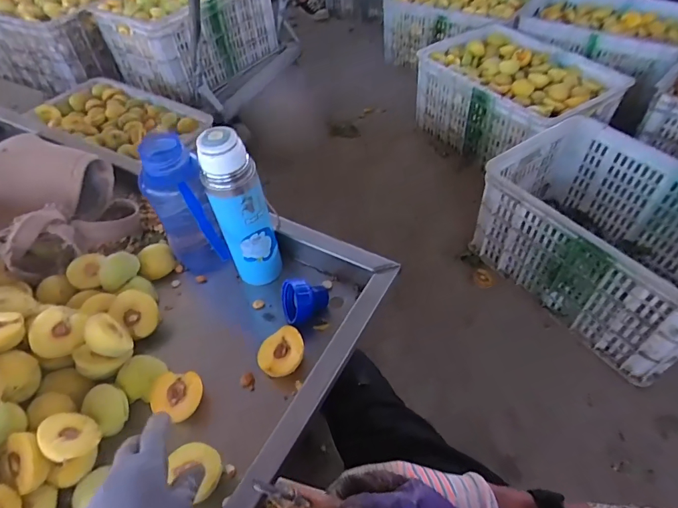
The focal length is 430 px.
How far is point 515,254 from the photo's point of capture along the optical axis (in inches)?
44.26

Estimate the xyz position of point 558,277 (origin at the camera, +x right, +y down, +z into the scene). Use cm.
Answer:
(54.2, 5.7, 105.1)

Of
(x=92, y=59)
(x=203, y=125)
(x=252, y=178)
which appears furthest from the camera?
(x=92, y=59)

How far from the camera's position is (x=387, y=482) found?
36.5cm

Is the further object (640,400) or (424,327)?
(424,327)

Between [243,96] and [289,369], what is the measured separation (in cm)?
133.2

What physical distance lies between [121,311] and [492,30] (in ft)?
5.009

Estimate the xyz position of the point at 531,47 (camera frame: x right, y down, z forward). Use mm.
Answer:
(656, -706, 1455)

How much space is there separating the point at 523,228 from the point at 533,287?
18.9 centimetres

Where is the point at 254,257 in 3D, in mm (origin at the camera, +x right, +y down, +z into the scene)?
(-116, 4, 583)

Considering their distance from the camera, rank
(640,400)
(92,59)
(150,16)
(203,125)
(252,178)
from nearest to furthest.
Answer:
(252,178)
(640,400)
(203,125)
(150,16)
(92,59)

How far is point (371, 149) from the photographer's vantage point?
1692mm

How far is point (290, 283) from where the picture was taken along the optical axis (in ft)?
1.877

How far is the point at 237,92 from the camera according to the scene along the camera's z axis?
1.584 metres

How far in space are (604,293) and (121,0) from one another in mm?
1741

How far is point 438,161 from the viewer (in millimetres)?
1612

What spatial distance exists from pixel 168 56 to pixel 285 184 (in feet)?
1.845

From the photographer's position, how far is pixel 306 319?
56.6 centimetres

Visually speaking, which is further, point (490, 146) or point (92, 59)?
point (92, 59)

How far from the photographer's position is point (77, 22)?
1.469 meters

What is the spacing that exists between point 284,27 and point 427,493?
1.854 m

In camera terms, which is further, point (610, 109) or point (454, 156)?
point (454, 156)

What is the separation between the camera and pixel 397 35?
1889mm
